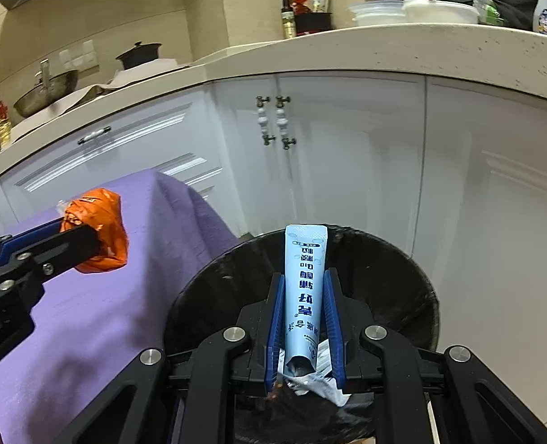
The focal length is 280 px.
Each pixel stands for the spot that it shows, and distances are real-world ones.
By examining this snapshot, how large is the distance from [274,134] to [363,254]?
0.392 m

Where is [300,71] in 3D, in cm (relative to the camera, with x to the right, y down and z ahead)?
(4.3, -27.4, 44.7)

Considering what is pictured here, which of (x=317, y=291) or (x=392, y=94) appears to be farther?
(x=392, y=94)

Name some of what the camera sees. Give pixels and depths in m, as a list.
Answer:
- black bin (390,270): 0.299 m
- blue tube (304,270): 0.125 m

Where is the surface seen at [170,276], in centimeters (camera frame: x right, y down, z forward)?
(-12.0, 6.3, 30.1)

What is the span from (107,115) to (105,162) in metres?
0.150

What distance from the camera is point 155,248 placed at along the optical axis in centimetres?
28.9

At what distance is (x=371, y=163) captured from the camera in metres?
0.419

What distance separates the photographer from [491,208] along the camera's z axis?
10.20 inches

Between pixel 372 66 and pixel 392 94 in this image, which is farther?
pixel 392 94

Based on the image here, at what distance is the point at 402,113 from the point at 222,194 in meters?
0.811

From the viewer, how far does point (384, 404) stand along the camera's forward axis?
0.171ft

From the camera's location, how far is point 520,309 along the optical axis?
0.821 feet

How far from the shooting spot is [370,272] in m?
0.331

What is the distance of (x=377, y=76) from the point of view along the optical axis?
325mm

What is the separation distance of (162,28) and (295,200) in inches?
46.92

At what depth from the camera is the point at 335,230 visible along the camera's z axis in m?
0.345

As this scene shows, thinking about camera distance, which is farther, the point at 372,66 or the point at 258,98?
the point at 258,98
